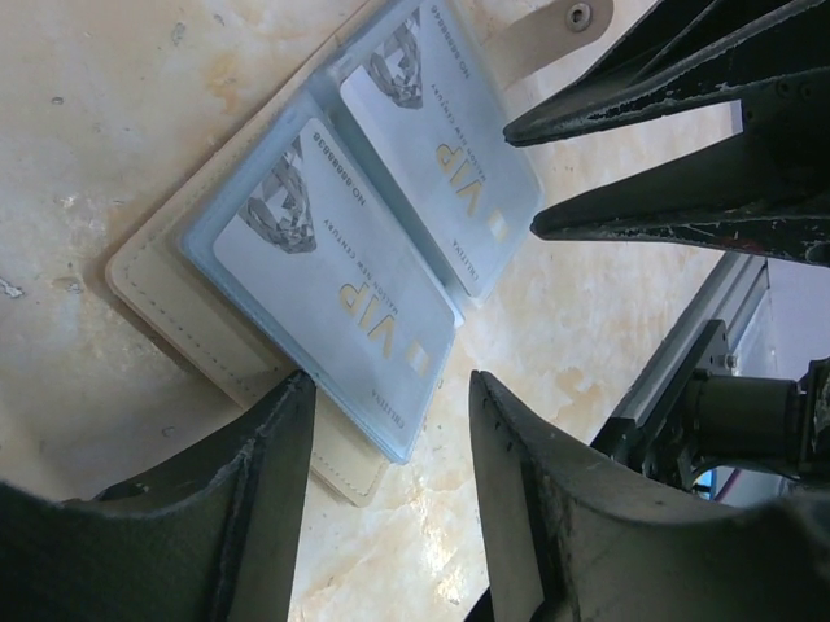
Q: With x increasing rightward in the image, would sorting the list [the silvery VIP credit card at [416, 93], the tan wallet] by ascending x leave it unchanged?
A: no
Q: If a perception system reported the tan wallet's side relative to the gripper in the camera view with left and right swapped by a bug, which side would it report, left or right?
A: right
